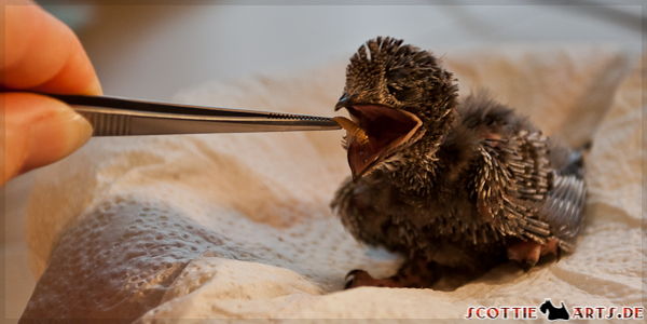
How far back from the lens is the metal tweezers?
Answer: The camera sees the metal tweezers at a depth of 15.9 centimetres.
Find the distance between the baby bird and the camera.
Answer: The camera sees the baby bird at a depth of 19.2 centimetres.
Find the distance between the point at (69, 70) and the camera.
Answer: The picture puts the point at (69, 70) at a depth of 15.4 centimetres.
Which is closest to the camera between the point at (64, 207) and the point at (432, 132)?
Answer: Depth-wise, of the point at (64, 207) and the point at (432, 132), the nearer is the point at (432, 132).
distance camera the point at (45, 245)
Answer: By my estimate, the point at (45, 245) is 22.1 centimetres from the camera.
